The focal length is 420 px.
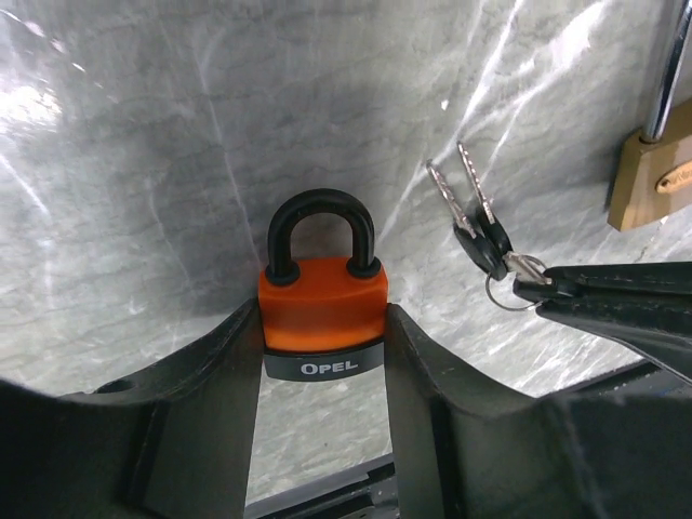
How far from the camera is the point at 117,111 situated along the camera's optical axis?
3.80 inches

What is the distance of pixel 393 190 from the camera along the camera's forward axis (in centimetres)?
14.2

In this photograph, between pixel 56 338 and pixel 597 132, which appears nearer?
pixel 56 338

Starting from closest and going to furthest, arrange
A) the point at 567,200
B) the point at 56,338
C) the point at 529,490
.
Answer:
the point at 529,490, the point at 56,338, the point at 567,200

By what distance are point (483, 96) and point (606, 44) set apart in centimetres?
4.5

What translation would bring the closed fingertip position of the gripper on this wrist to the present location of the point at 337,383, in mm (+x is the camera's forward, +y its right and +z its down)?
(58, 3, 42)

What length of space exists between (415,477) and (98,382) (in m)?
0.121

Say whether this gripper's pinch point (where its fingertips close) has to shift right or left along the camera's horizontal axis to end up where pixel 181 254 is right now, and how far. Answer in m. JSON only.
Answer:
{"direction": "left", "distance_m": 0.043}

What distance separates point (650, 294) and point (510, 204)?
2.53 inches

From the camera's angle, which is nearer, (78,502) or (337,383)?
(78,502)

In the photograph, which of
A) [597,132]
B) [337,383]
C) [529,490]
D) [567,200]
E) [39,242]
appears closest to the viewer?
[529,490]

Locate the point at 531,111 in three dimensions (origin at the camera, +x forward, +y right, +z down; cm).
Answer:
(14.2, 6.3, -5.1)

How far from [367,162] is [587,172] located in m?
0.103

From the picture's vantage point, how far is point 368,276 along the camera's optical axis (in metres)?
0.135

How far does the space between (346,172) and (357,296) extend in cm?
3.9

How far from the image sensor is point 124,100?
95mm

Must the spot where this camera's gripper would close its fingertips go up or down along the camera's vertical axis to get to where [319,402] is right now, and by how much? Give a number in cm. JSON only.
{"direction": "down", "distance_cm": 5.3}

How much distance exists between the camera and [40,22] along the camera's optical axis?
0.268 feet

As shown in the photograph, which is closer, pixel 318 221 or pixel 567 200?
pixel 318 221

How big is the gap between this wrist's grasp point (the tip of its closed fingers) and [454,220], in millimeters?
60

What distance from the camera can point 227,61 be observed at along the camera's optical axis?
0.098 m

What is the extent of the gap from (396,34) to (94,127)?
0.077 meters

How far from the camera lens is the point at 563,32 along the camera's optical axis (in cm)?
12.7

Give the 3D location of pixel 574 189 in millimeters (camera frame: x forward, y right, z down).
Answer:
(177, 97, -31)

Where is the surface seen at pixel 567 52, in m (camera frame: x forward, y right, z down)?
(0.131, 0.070, -0.066)

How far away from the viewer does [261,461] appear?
23.1cm

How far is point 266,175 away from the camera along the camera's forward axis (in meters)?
0.121
